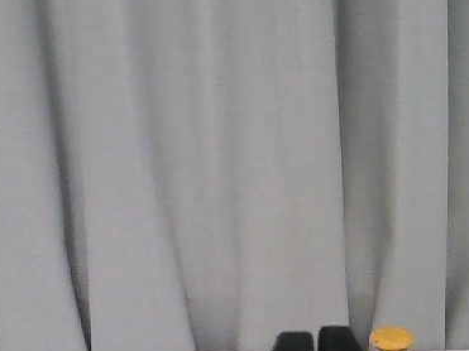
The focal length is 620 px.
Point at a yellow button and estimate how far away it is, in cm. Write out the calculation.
Pixel: (393, 341)
Endpoints: (371, 340), (414, 340)
Apparent span = 414 − 371 = 43 px
Physical span ≈ 3.8 cm
Depth = focal length × physical span / apparent span = 620 × 3.8 / 43 = 54.8 cm
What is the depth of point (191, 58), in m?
0.604
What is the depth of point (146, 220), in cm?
62.7
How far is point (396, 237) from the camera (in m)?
0.640
